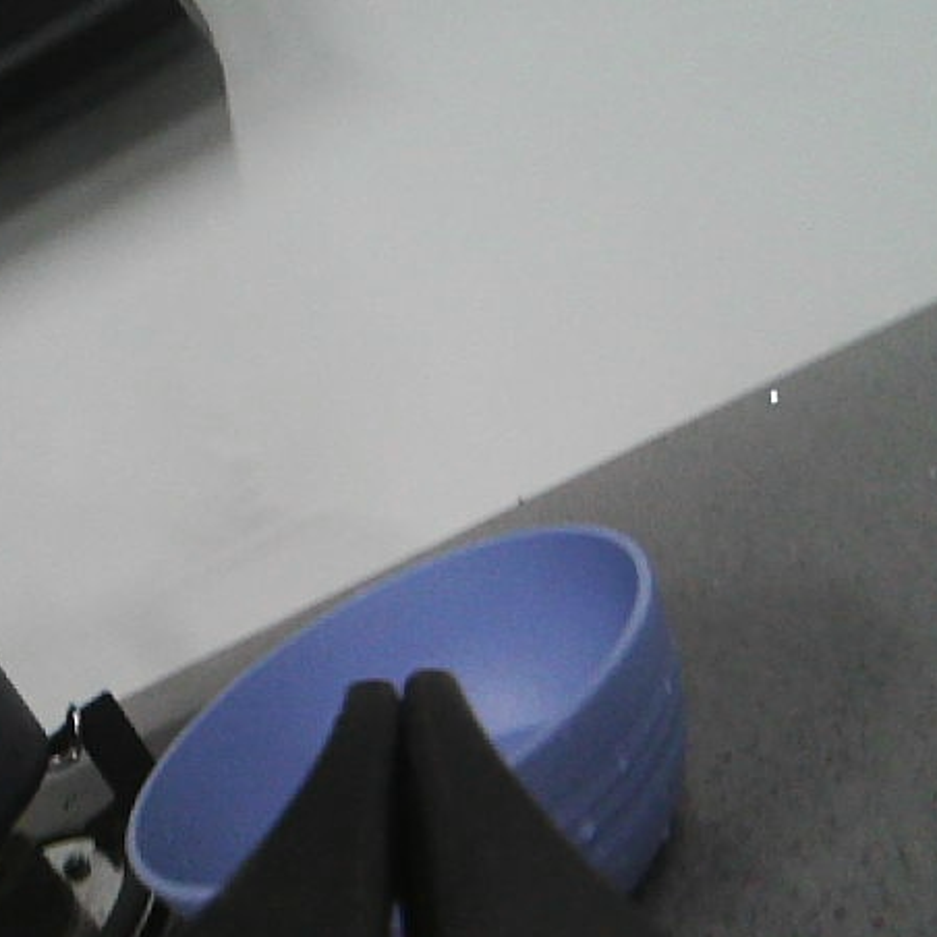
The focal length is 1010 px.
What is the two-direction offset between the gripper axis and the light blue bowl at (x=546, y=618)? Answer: right by 4.4 cm, down by 8.0 cm
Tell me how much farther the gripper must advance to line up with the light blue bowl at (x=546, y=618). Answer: 17.7 cm
